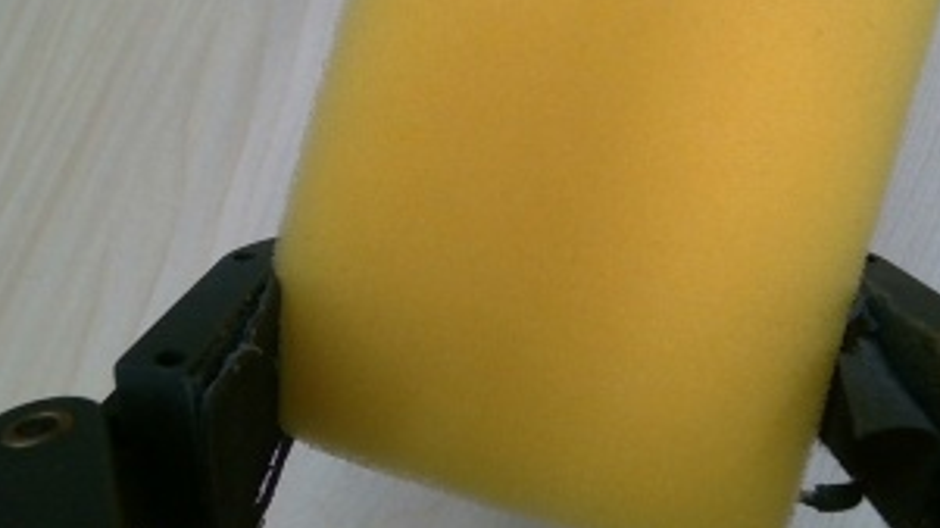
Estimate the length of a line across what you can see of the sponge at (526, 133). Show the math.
Real size ~ 6.3 cm
Endpoints: (328, 76), (868, 232)
Apparent size = sqrt((868 - 328)**2 + (232 - 76)**2) = 562 px
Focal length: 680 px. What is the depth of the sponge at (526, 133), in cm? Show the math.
Distance from the camera = focal length * real size / apparent size = 680 * 6.3 / 562 = 7.6 cm
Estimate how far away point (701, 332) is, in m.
0.070
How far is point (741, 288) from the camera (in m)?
0.070
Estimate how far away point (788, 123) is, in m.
0.068
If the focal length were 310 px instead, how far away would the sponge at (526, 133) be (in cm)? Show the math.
Distance from the camera = focal length * real size / apparent size = 310 * 6.3 / 562 = 3.5 cm
